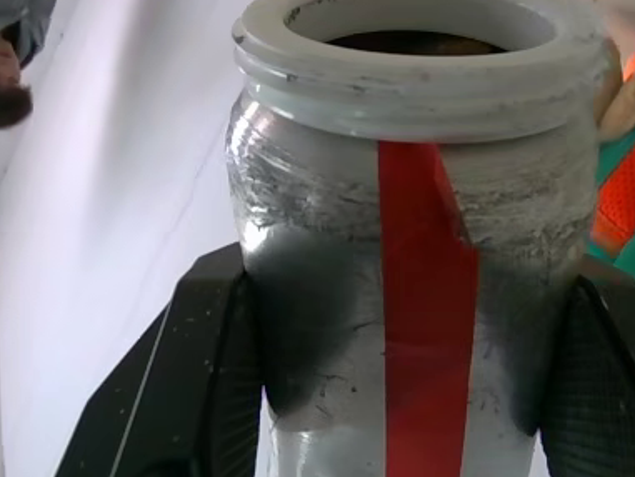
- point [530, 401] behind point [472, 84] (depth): 22 mm
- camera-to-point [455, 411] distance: 76 mm
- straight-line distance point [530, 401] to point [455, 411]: 12 mm
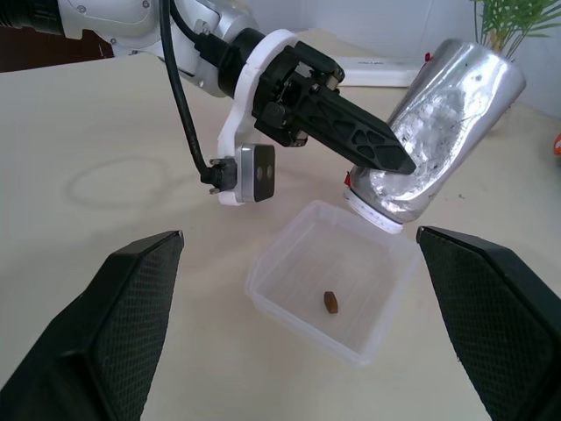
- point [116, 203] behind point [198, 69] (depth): 116 mm
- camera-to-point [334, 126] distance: 194 mm
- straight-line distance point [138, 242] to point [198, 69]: 174 mm
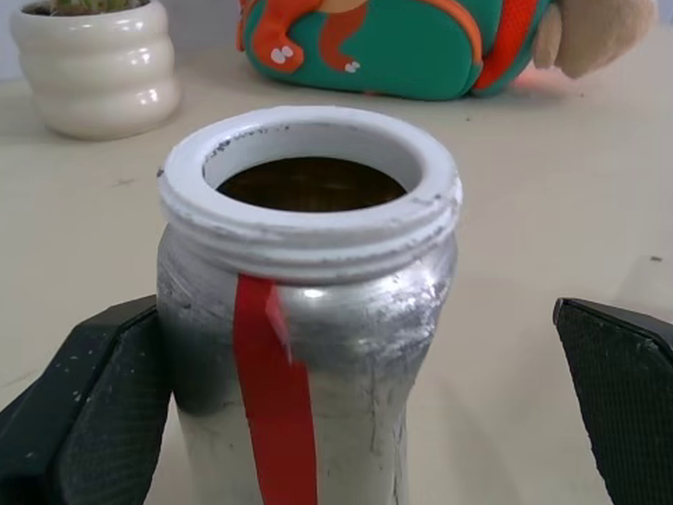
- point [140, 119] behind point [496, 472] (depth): 223 mm
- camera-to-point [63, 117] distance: 354 mm
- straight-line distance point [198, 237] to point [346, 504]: 50 mm
